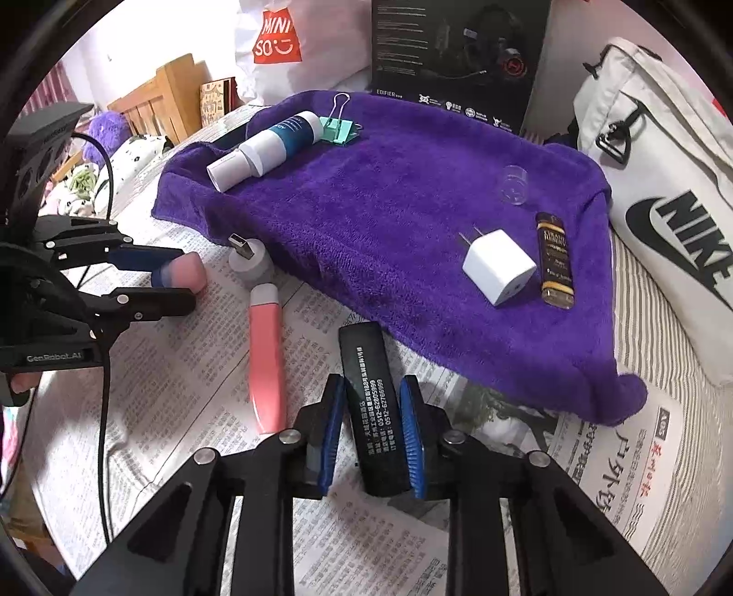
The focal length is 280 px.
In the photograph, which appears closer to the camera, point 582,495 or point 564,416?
point 582,495

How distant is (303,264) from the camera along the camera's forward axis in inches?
5.55

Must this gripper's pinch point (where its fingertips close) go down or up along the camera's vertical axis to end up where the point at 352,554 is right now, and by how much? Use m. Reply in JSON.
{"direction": "down", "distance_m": 0.066}

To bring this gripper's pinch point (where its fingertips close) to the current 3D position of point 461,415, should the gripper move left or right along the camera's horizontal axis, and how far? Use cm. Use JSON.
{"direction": "right", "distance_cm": 4.0}

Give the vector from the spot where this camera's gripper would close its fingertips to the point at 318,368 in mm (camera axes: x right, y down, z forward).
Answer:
(-27, -9, 4)

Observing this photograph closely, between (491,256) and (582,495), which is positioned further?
(491,256)

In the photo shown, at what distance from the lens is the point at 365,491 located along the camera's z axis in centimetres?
10.3

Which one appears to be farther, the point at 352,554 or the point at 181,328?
the point at 181,328

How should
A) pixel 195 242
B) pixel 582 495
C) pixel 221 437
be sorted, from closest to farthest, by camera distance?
pixel 582 495, pixel 221 437, pixel 195 242

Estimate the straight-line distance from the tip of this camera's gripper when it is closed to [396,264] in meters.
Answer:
0.07

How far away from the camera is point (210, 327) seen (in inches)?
5.67

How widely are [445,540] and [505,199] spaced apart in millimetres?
223

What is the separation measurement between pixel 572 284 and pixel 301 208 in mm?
185

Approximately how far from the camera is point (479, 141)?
0.695ft

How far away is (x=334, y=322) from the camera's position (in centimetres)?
14.5

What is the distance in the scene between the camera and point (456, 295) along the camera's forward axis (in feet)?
0.48

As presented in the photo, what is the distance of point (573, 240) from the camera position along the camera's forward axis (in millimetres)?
163

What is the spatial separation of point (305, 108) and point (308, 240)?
24.4 centimetres

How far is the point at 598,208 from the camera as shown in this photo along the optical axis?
0.498 feet

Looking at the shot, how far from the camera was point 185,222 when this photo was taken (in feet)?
0.61

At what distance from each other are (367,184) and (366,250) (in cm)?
7.0

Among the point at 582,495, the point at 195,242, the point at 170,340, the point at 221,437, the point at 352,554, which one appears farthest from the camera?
the point at 195,242

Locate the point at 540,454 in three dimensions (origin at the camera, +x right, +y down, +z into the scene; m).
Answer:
(0.050, 0.042, 0.065)

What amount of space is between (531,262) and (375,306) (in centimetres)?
8.3

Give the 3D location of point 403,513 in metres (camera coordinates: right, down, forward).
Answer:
(0.013, 0.086, 0.098)

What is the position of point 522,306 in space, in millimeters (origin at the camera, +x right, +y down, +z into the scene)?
(84, -3, 142)

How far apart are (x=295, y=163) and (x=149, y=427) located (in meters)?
0.23
